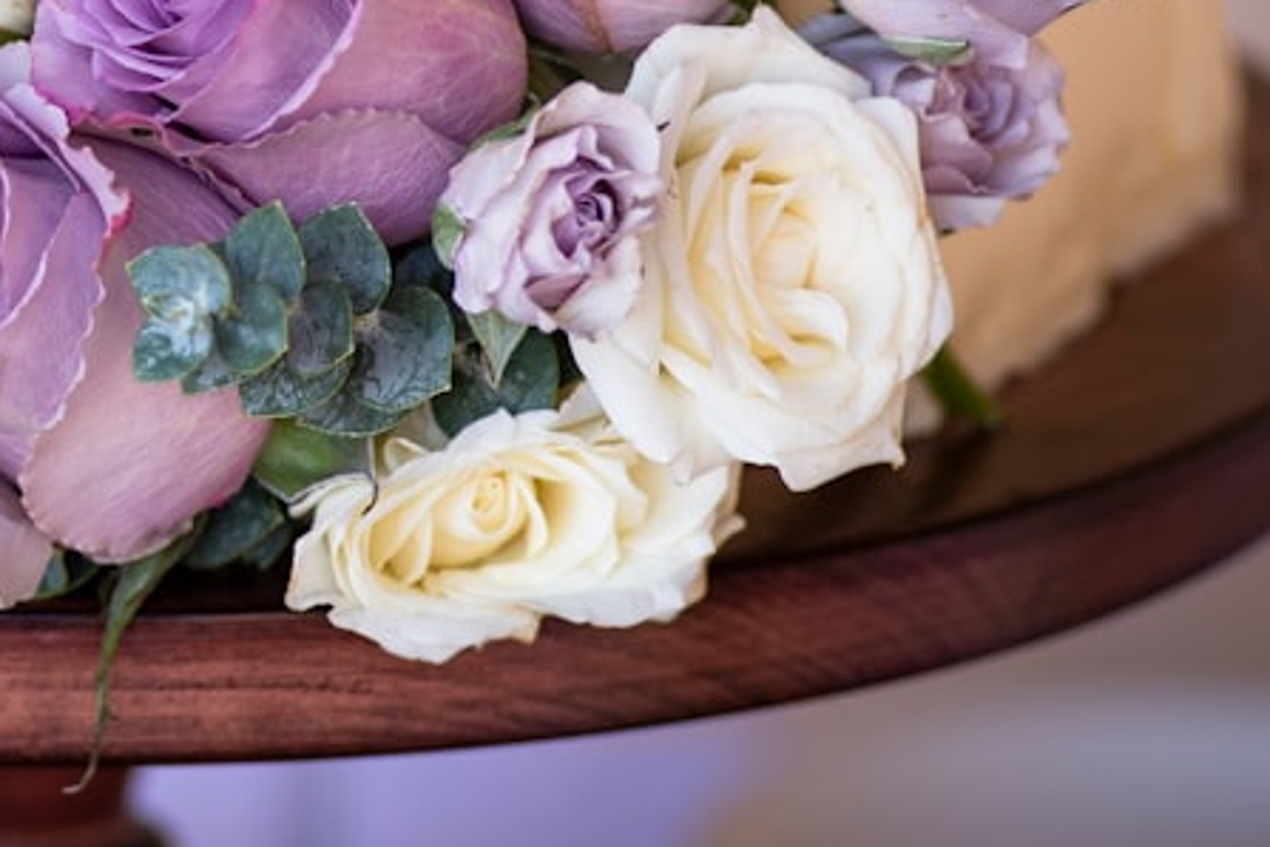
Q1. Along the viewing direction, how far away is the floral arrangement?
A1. From the viewpoint of this photo, the floral arrangement is 55.6 centimetres away.

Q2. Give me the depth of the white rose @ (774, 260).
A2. The picture puts the white rose @ (774, 260) at a depth of 55.7 centimetres.

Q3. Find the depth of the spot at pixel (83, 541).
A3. Looking through the camera, the spot at pixel (83, 541) is about 56.9 centimetres away.

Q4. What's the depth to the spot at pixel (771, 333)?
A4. The camera is separated from the spot at pixel (771, 333) by 55.6 centimetres.

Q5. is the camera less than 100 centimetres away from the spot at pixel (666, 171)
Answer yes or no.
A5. Yes.

